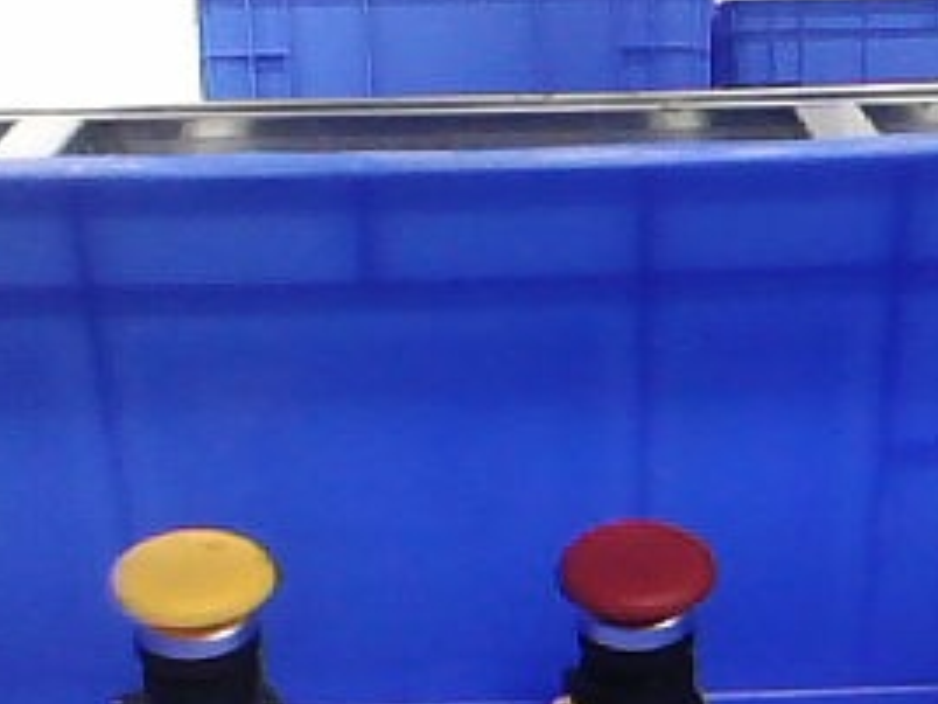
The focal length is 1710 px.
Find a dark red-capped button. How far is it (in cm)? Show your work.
Pixel: (628, 569)
Edges: (561, 572), (715, 572)
Size in pixels = 715 - 561 = 154 px
Actual size ≈ 3.5 cm
Depth = focal length × actual size / size in pixels = 1710 × 3.5 / 154 = 38.9 cm
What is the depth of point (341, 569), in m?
0.440
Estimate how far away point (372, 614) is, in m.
0.447
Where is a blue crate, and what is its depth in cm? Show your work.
Pixel: (512, 15)
Edges: (202, 26), (710, 14)
Size in pixels = √((710 - 202)² + (26 - 14)²) = 508 px
Actual size ≈ 32.4 cm
Depth = focal length × actual size / size in pixels = 1710 × 32.4 / 508 = 109.1 cm
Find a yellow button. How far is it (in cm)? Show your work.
Pixel: (201, 576)
Edges: (113, 581), (274, 581)
Size in pixels = 274 - 113 = 161 px
Actual size ≈ 3.5 cm
Depth = focal length × actual size / size in pixels = 1710 × 3.5 / 161 = 37.2 cm
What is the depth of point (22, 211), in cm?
39.4
